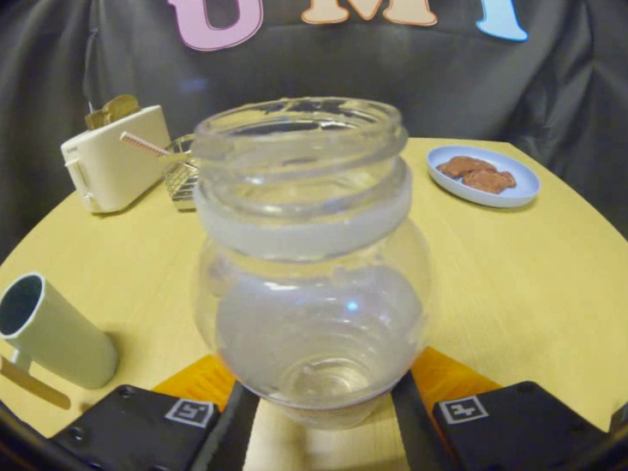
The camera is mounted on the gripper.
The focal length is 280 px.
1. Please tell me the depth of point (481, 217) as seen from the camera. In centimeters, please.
about 31.1 centimeters
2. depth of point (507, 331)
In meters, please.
about 0.178 meters
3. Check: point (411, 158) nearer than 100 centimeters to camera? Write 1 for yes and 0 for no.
1
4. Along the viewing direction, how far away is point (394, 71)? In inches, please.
about 22.1 inches
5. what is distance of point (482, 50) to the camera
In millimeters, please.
about 456 millimeters
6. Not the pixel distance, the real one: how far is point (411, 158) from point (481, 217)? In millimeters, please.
about 210 millimeters
